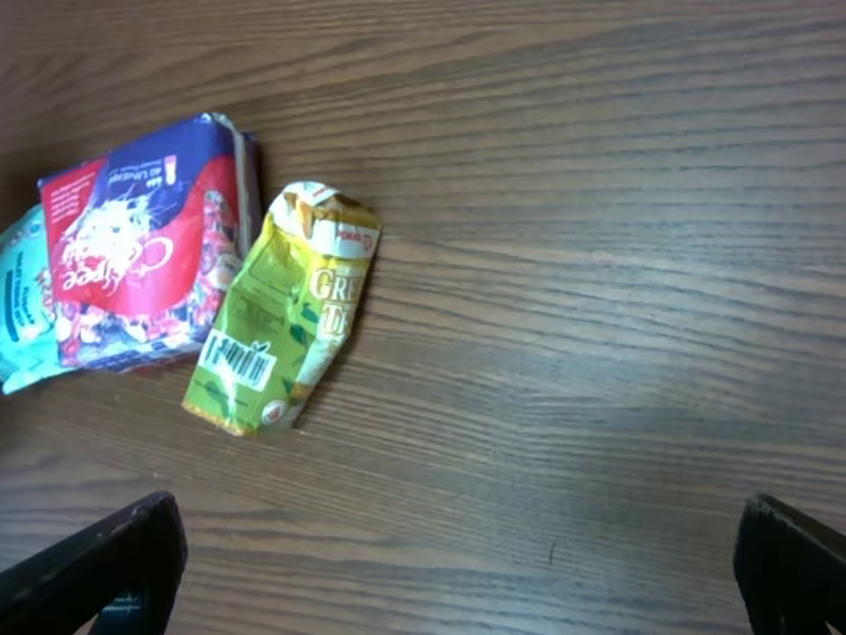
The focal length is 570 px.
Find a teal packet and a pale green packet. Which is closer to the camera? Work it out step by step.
Teal packet: at (22, 300), depth ~ 36.2 cm
Pale green packet: at (282, 323), depth ~ 29.5 cm
Compare the depths: 29.5 < 36.2
Closer: pale green packet
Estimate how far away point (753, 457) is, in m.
0.26
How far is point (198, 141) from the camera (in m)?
0.30
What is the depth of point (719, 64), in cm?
27.8
